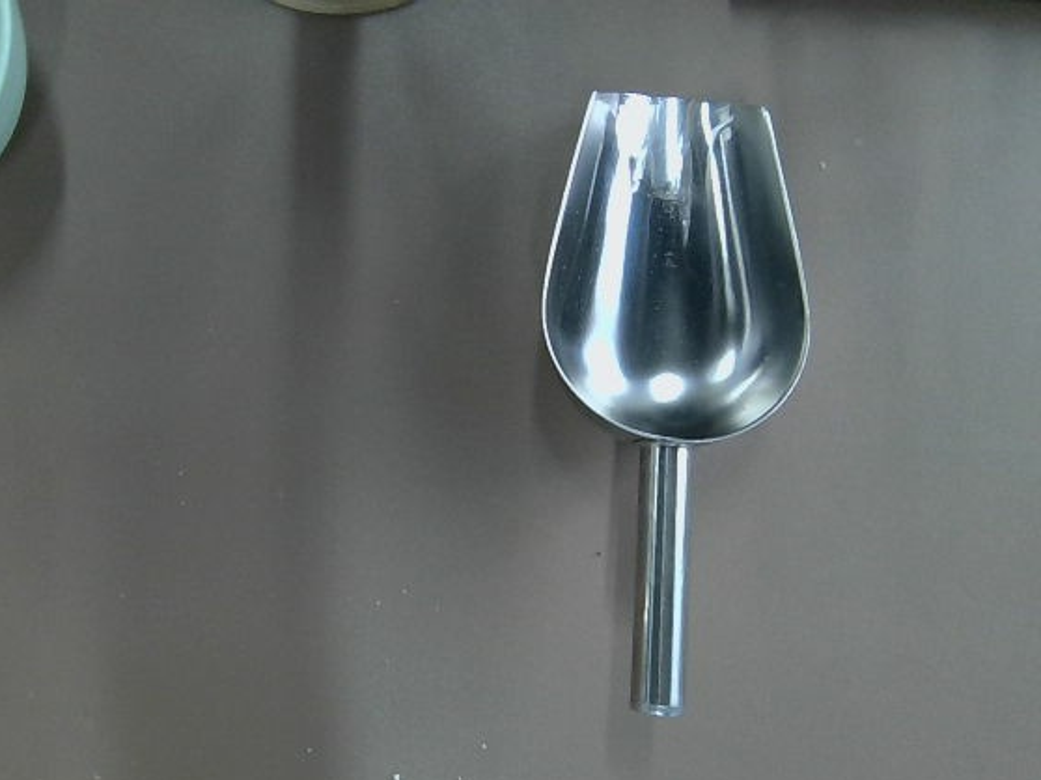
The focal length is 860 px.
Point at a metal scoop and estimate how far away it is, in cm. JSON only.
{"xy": [676, 327], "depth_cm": 32.5}
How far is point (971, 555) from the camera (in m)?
0.35
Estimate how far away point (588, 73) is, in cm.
34.9
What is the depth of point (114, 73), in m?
0.34
